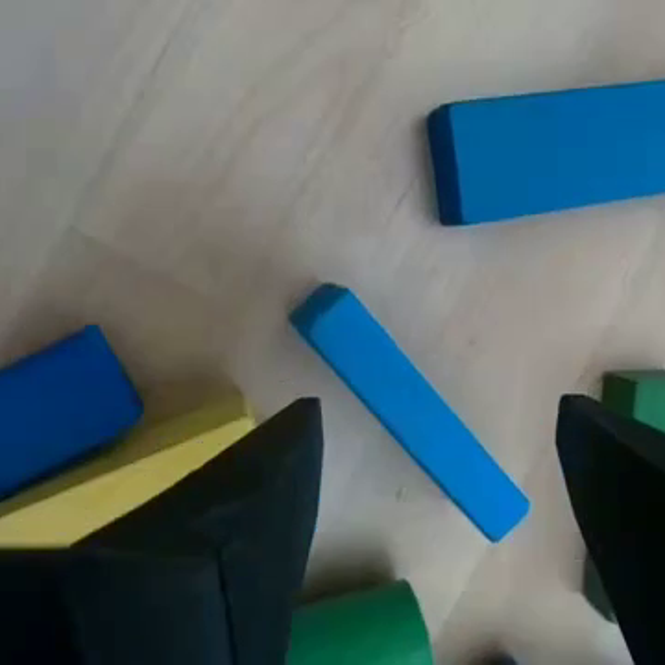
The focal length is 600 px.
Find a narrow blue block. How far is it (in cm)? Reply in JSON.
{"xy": [337, 326], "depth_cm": 14.0}
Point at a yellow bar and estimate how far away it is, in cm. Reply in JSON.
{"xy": [58, 510], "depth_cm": 12.6}
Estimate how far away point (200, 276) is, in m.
0.148
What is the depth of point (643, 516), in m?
0.078
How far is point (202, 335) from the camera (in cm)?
15.0
